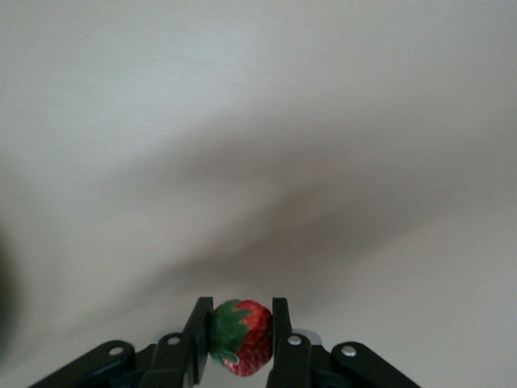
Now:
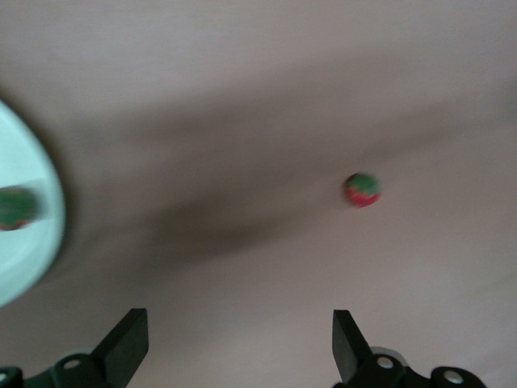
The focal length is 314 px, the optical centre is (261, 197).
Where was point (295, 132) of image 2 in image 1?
[294, 123]
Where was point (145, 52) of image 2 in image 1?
[61, 57]
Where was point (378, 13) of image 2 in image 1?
out of view
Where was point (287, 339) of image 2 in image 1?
out of view
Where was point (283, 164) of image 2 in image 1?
[287, 171]
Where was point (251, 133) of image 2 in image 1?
[230, 137]
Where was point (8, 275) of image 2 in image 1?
out of view
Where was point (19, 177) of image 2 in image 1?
out of view
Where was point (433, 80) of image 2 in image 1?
out of view
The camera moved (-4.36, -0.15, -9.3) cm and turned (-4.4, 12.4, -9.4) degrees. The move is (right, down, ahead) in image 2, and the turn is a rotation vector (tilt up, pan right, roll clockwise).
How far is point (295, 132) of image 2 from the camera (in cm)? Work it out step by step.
Match in image 1: (294, 123)
Lens distortion: small
With the camera's turn undone = (294, 123) rotated by (4.4, -12.4, 9.4) degrees = (240, 98)
Parallax in x = 240 − 295 = -55 px
Pixels from centre = 240 − 261 = -21 px
Depth = (focal length × move right − pixels from centre × move ahead) ÷ parallax = (314 × (-4.36) − (-21) × (-9.3)) ÷ (-55) = (-1369.04 − 195.3) ÷ (-55) = -1564.34 ÷ (-55) = 28.4 cm
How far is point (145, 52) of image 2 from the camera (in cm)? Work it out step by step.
Match in image 1: (61, 57)
Lens distortion: small
With the camera's turn undone = (61, 57) rotated by (4.4, -12.4, 9.4) degrees = (-29, -48)
Parallax in x = -29 − 145 = -174 px
Pixels from centre = -29 − 261 = -290 px
Depth = (focal length × move right − pixels from centre × move ahead) ÷ parallax = (314 × (-4.36) − (-290) × (-9.3)) ÷ (-174) = (-1369.04 − 2697) ÷ (-174) = -4066.04 ÷ (-174) = 23.4 cm
